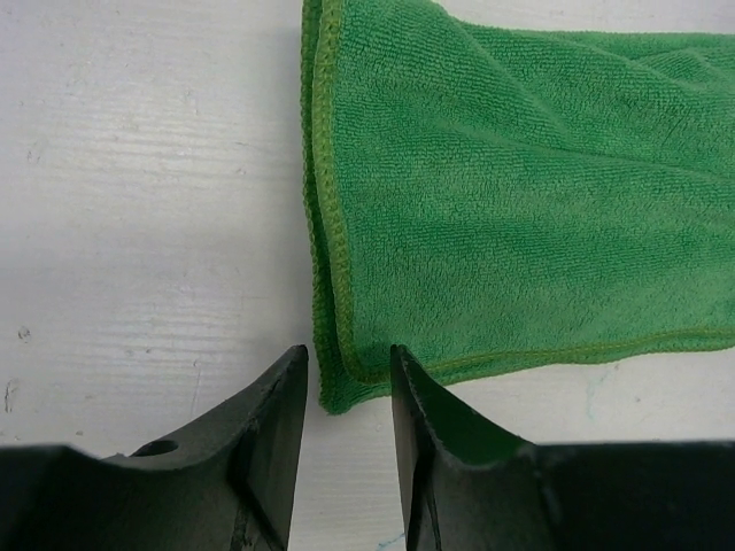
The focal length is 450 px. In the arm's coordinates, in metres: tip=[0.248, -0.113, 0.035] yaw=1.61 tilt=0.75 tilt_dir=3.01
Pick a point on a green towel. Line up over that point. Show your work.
Green towel: pixel (519, 195)
Spot straight below the gripper: (347, 346)
Error right in the image: about 0.061 m
Error up in the image: about 0.053 m
Image right, in the arm's axes = (cos(yaw), sin(yaw)) = (cos(1.61), sin(1.61)) = (-0.039, 0.999)
Image up, in the arm's axes = (-sin(yaw), cos(yaw)) = (-0.999, -0.039)
Move = error right * image right + error up * image up = 0.061 * (-0.039, 0.999) + 0.053 * (-0.999, -0.039) = (-0.055, 0.059) m
Goal = tip + move = (0.248, -0.113) + (-0.055, 0.059) = (0.193, -0.054) m
Length of the move = sqrt((-0.055)^2 + 0.059^2) = 0.081 m
Lined up before moving (within 0.02 m)? 0.081 >= 0.02, so no
